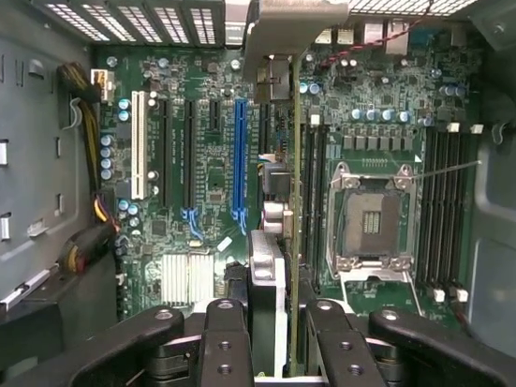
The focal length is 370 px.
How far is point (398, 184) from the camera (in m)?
0.312
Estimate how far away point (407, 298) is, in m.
0.326
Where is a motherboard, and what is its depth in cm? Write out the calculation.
Location: (191, 143)
Edges: (102, 170), (469, 175)
Size in the image = √((469 - 102)² + (175 - 170)²) = 367 px
Real size ≈ 31.1 cm
Distance = focal length · real size / size in the image = 370 · 31.1 / 367 = 31.4 cm
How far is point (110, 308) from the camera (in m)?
0.281
